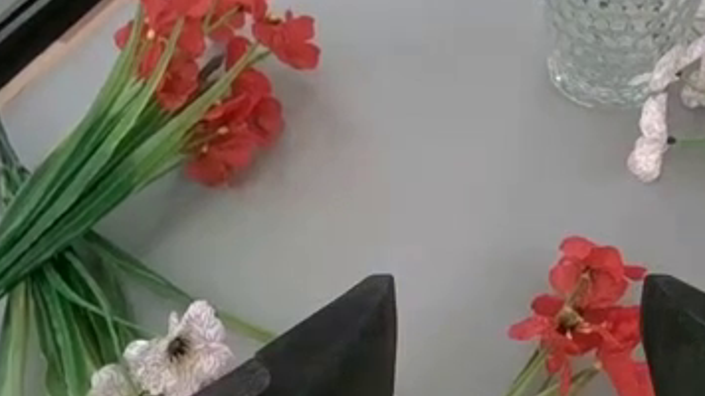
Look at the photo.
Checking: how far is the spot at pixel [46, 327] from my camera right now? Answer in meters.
0.276 m
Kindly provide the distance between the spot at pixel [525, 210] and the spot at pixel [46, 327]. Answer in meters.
0.201 m
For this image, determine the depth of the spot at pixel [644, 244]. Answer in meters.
0.257 m
